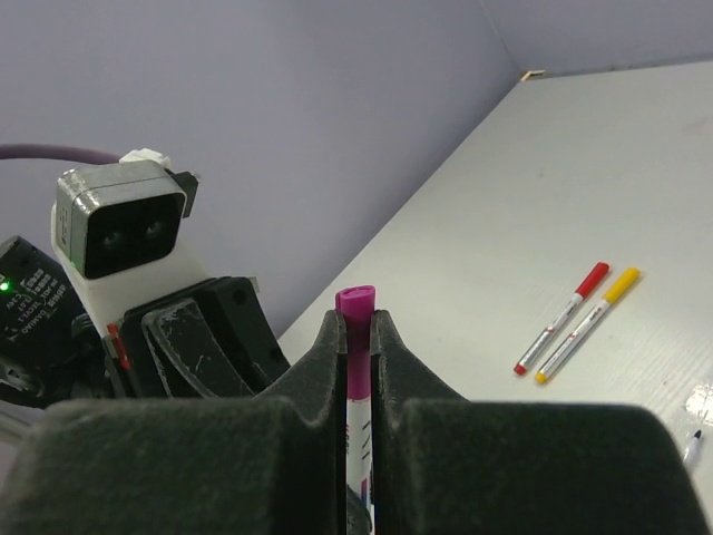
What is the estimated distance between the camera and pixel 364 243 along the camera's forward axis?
2.682 ft

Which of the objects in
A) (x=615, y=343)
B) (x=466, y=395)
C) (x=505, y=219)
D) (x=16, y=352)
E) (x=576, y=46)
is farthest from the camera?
(x=576, y=46)

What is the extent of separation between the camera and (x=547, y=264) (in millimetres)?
491

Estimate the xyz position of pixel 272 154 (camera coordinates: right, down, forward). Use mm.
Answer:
(-146, -190, 699)

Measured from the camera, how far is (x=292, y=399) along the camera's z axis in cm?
7.7

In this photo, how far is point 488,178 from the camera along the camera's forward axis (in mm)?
676

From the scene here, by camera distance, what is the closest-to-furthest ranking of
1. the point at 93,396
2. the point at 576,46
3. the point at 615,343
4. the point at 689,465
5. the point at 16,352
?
1. the point at 16,352
2. the point at 93,396
3. the point at 689,465
4. the point at 615,343
5. the point at 576,46

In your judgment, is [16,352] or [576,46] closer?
[16,352]

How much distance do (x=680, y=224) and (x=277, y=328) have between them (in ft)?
2.00

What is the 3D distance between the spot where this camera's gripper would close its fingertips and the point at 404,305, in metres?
0.46

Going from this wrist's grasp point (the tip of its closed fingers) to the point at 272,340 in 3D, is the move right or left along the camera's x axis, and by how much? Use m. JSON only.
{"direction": "left", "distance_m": 0.042}

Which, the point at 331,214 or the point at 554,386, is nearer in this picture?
the point at 554,386

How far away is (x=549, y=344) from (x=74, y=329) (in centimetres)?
38.9

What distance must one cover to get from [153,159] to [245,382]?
104mm

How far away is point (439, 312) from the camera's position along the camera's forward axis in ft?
1.82

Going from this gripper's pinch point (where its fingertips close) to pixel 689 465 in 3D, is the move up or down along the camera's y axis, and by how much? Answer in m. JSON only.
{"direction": "down", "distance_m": 0.116}

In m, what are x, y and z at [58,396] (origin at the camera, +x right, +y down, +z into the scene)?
(-0.180, 0.072, 0.254)

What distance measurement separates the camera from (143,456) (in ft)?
0.11

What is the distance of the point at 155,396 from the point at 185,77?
1.885ft

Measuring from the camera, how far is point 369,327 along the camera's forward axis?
0.429ft

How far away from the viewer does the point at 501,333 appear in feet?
1.54

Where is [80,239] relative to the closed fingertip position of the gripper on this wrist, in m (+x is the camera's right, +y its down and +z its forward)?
(-0.107, -0.029, 0.015)

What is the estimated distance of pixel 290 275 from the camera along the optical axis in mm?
774

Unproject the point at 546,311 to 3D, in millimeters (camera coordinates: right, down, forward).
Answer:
(189, 39, 452)

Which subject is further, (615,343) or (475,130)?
(475,130)

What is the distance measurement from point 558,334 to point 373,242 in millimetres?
406

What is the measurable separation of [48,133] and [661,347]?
2.406 feet
